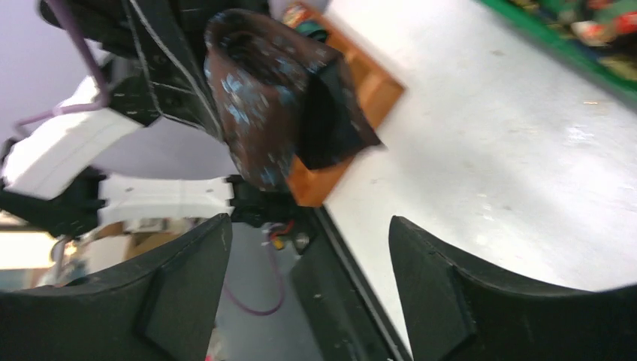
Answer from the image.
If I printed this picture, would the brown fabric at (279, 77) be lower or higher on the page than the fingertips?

Higher.

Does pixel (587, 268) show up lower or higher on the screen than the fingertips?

Lower.

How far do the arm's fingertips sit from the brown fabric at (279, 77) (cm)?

7.3 centimetres.

